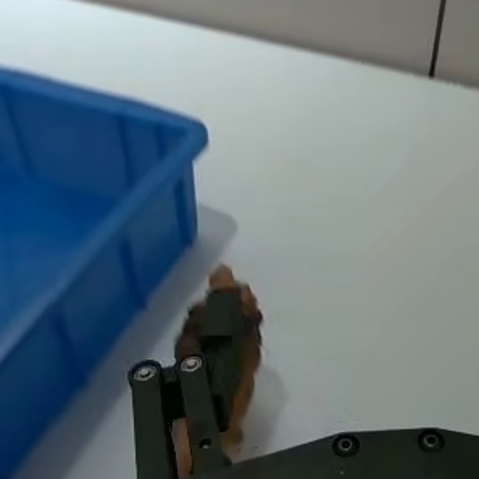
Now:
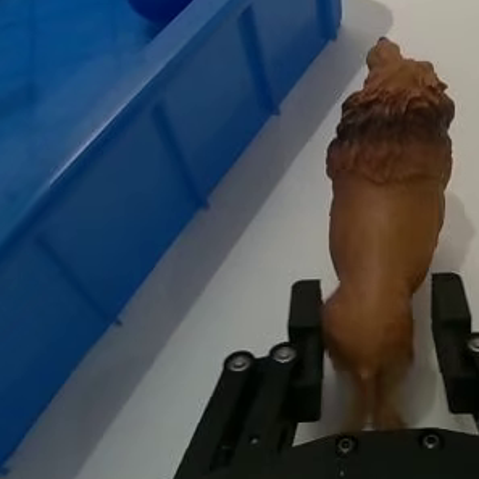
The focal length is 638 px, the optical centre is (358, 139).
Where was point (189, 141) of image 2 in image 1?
[76, 336]
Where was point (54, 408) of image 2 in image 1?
out of view
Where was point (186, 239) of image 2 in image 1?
[67, 414]
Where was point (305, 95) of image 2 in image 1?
[166, 292]
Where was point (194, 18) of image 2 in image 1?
[87, 249]
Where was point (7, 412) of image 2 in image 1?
out of view
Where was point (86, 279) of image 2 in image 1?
out of view
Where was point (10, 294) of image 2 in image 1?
out of view
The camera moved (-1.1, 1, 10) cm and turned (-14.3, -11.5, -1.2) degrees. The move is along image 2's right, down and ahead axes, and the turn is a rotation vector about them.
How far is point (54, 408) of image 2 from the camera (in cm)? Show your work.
In image 1: out of view, so can't triangulate
Estimated depth: about 18.0 cm
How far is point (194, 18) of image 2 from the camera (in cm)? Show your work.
In image 1: (87, 249)
Lens distortion: small
Without the rotation = (87, 249) rotated by (14.3, 11.5, 1.2) degrees = (230, 82)
Parallax in y = 82 - 18 = 64 px
Pixels from centre = 82 - 139 = -57 px
Depth = (focal length * move down - pixels from centre * move ahead) / parallax = (638 * 1 - (-57) * 10) / 64 = (638 - (-570)) / 64 = 1208 / 64 = 18.9 cm
